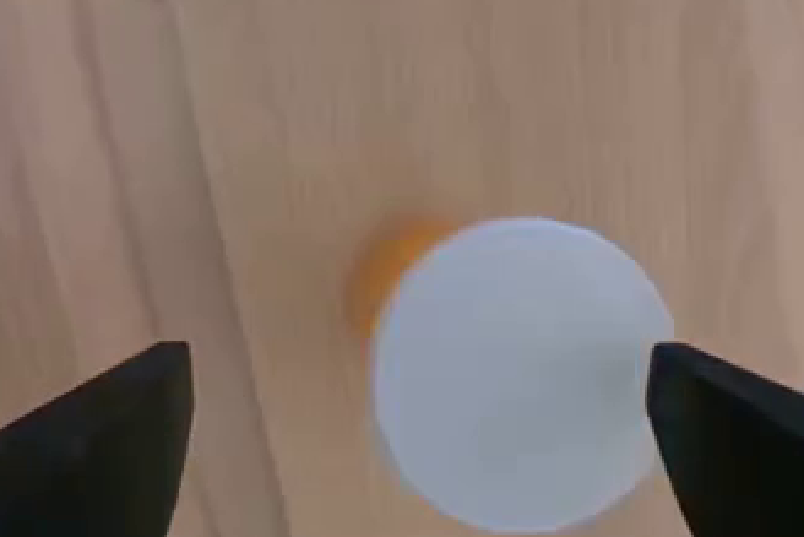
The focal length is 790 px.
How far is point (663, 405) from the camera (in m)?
0.102
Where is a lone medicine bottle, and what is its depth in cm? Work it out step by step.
Location: (513, 373)
Edge pixels: (510, 219), (517, 533)
Size in the image = √((517 − 510)² + (533 − 219)²) = 314 px
True size ≈ 4.6 cm
Depth = focal length × true size ÷ size in the image = 790 × 4.6 ÷ 314 = 11.6 cm
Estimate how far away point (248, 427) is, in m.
0.222
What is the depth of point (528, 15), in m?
0.176
